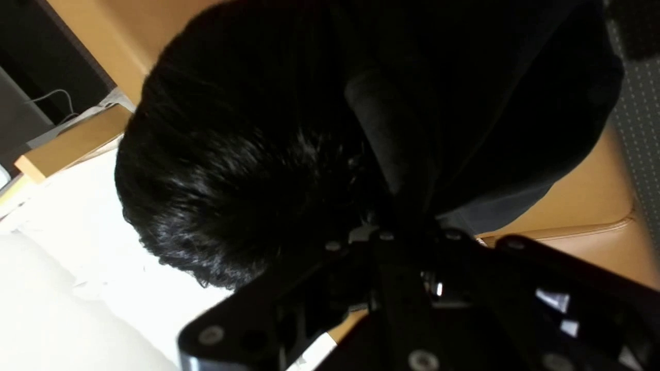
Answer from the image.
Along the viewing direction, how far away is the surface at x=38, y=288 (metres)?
1.992
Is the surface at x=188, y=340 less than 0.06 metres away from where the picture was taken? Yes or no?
no
